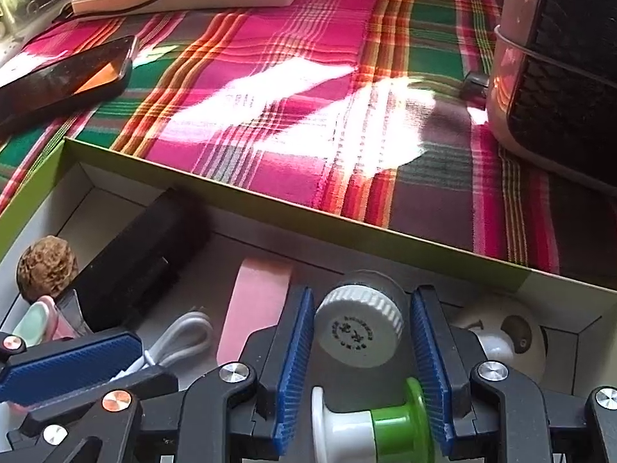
The knurled white cap at [358, 324] is roughly 0.025 metres across.
Seen from the camera, of the white domed disc at [510, 336] and the plastic spool at [374, 431] the further one is the white domed disc.
The depth of the knurled white cap at [358, 324] is 0.107 metres.
